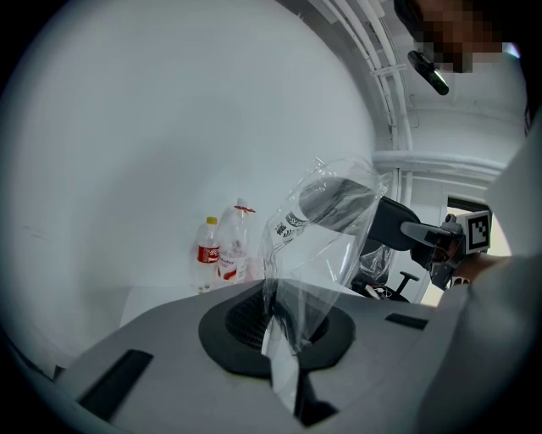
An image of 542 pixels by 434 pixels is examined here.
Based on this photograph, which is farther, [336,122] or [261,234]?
[336,122]

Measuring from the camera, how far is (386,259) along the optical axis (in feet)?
3.927

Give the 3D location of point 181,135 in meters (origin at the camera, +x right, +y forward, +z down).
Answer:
(-0.234, 0.257, -0.211)

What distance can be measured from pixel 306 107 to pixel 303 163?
0.298m

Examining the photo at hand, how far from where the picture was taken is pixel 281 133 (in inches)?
17.61

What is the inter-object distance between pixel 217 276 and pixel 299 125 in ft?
2.217

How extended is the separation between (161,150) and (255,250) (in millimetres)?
434

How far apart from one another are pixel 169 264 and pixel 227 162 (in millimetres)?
346

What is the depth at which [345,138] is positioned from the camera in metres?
0.797

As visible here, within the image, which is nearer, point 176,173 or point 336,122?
point 176,173

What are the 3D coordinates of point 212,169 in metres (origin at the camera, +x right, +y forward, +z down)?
(-0.169, 0.329, -0.131)

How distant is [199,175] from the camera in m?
0.312

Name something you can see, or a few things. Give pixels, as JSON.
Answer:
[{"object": "bag film", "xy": [296, 255]}]

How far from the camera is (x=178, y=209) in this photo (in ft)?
0.964

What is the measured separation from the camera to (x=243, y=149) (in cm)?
37.2

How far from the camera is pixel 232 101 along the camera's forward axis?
0.309 metres

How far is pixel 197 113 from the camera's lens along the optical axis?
0.866 ft

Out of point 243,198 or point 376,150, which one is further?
point 376,150
